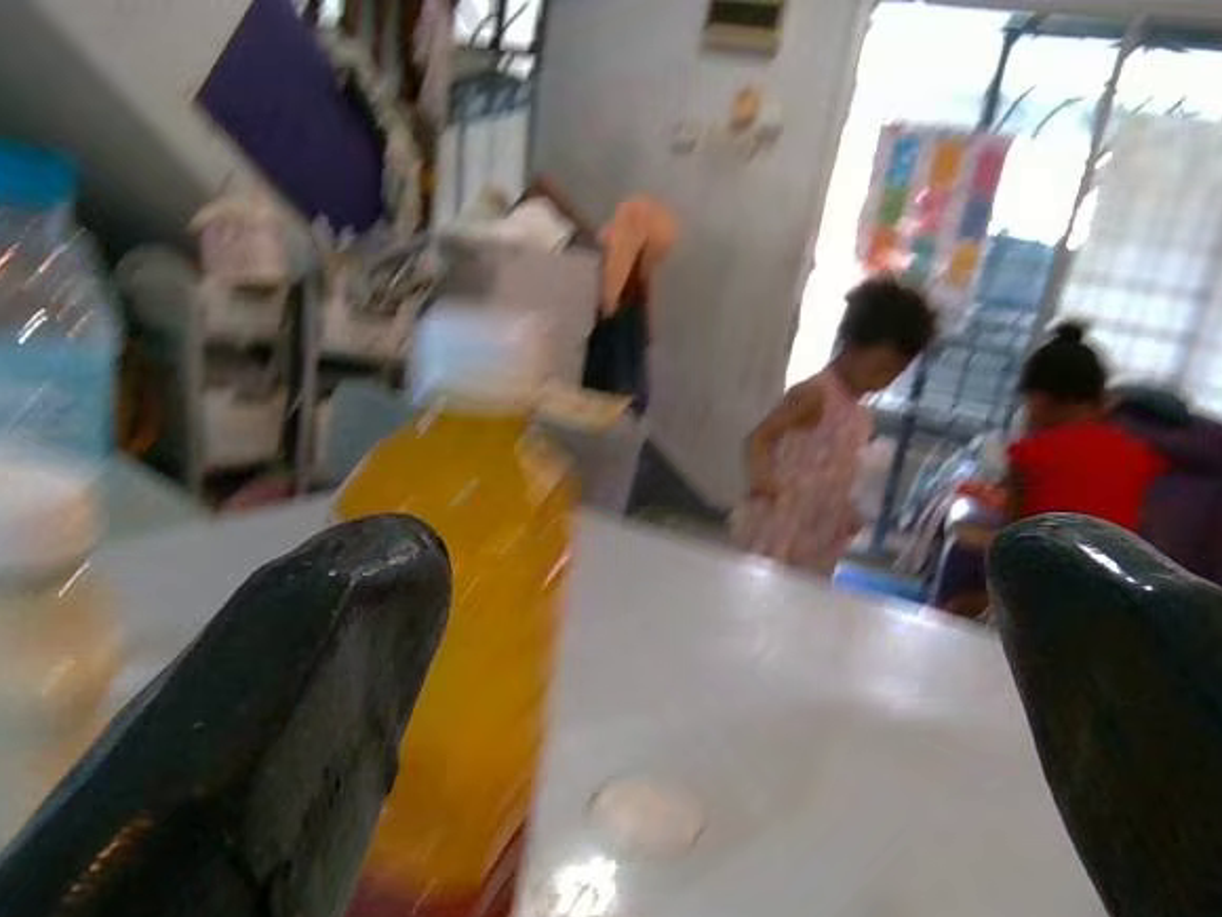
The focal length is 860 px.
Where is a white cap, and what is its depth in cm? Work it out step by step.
Position in the image: (477, 353)
Edge pixels: (414, 352), (546, 352)
Span in the image = 546 - 414 = 132 px
Actual span ≈ 3.0 cm
Distance from the camera = focal length · actual span / span in the image = 860 · 3.0 / 132 = 19.5 cm
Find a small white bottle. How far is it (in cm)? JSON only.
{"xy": [47, 631], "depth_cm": 20.0}
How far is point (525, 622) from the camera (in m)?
0.193
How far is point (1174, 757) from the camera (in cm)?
6.7
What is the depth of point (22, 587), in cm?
19.7
